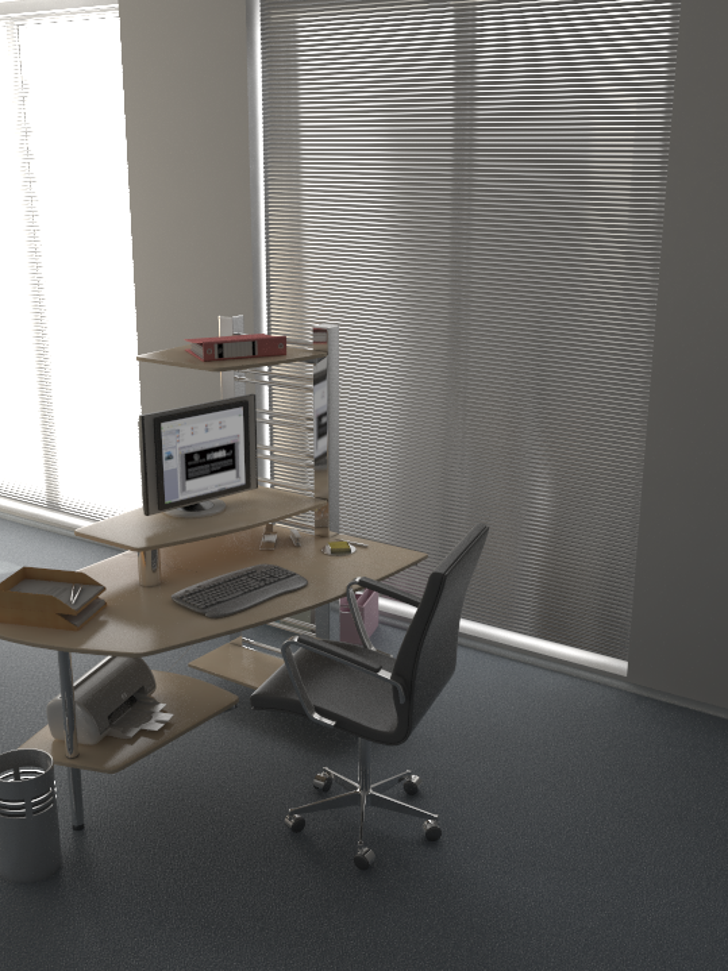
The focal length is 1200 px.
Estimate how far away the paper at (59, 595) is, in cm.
401.6
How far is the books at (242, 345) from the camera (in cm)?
449.9
